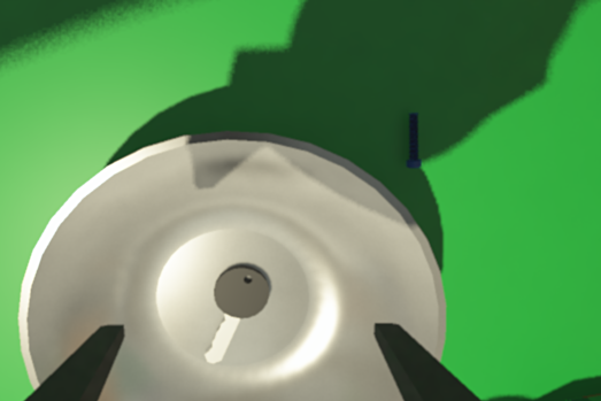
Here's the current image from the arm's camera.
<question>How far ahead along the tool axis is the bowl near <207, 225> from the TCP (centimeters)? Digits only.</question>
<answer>7.8</answer>
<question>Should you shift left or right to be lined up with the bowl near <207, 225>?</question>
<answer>left</answer>
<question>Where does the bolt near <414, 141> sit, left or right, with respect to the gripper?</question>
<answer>right</answer>
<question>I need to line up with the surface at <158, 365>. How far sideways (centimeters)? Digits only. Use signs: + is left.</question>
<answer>4.3</answer>
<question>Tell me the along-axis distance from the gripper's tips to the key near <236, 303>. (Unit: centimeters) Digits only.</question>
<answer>7.6</answer>
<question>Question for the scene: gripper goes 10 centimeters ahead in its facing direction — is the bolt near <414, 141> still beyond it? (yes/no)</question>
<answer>No.</answer>
